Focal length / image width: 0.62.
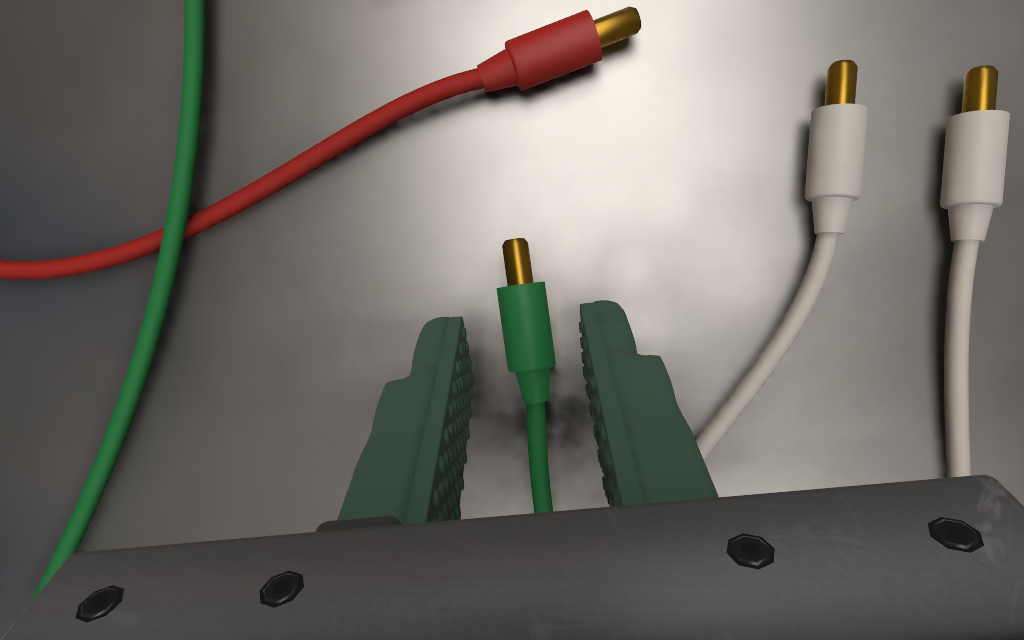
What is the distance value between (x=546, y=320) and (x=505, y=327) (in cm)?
1.3

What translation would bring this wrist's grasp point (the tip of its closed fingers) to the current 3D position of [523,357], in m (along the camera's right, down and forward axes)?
(0.000, 0.005, 0.027)

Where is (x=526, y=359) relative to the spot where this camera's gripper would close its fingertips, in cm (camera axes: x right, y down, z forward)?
(0.1, 0.6, 2.7)

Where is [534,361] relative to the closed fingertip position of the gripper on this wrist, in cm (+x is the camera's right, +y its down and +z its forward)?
(0.3, 0.6, 2.6)

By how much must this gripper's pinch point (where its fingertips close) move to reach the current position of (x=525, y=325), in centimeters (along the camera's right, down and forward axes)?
(0.1, -0.4, 2.6)

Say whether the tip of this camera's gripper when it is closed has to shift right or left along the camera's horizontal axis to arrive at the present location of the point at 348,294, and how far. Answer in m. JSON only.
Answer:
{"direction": "left", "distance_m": 0.056}

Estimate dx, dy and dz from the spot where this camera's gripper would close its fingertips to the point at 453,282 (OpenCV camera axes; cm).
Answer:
(-2.2, -1.8, 4.2)

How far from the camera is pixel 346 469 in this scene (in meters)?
0.209

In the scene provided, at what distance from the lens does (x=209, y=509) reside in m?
0.212

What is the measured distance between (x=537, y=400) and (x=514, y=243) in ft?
0.157

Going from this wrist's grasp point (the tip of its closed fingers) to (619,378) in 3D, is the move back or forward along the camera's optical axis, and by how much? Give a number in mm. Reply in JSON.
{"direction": "back", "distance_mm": 41}

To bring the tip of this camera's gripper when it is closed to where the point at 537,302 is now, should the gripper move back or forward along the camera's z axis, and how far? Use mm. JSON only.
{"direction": "forward", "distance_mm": 27}

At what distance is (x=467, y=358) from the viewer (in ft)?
0.525

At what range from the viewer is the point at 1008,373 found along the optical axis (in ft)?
0.646

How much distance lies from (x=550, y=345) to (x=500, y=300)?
0.80 inches

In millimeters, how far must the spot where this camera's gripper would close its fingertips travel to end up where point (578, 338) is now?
44

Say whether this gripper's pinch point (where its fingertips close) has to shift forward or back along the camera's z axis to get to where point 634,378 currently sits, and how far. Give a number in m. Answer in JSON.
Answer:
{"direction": "back", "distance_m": 0.041}

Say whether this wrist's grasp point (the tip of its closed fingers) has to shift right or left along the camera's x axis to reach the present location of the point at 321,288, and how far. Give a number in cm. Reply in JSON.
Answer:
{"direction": "left", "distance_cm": 6.5}

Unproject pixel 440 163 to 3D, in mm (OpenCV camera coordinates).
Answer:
(-23, -50, 205)

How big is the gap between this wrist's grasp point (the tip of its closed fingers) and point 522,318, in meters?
0.027
